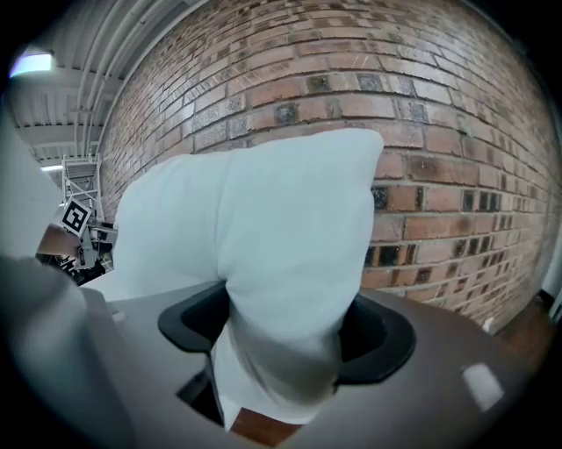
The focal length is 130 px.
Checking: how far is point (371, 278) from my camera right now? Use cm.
24.7
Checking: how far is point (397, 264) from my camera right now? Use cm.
22.3
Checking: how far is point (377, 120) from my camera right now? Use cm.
17.8
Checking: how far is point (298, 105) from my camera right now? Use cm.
21.2
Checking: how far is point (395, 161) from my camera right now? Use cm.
18.6
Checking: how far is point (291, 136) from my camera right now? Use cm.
23.2
